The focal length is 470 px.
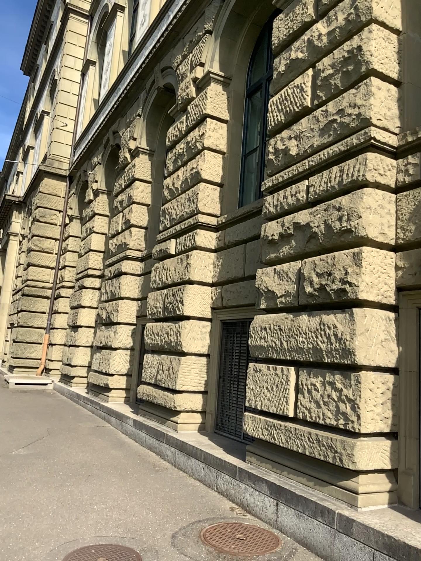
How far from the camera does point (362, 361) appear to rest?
370 cm

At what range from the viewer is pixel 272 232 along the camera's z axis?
16.1 ft

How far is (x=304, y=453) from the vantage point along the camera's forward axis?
13.1 ft

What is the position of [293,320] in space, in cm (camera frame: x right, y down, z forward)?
(78, 42, 434)

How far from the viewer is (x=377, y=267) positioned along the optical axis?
3842 mm

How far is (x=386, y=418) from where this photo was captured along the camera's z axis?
3646mm

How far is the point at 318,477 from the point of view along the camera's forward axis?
151 inches

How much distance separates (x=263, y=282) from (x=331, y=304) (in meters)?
0.96

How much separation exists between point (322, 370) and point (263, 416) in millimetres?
921

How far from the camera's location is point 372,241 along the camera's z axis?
3891 mm

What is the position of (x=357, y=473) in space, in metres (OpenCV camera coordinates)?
(1.13, 1.52, 3.57)

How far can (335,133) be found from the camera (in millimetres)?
4379

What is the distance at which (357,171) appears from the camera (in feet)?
13.3

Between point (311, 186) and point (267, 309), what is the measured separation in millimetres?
1298

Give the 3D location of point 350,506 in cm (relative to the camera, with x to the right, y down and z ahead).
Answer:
(104, 172, 346)

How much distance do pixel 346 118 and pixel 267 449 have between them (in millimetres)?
3190

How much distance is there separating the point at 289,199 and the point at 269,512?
117 inches
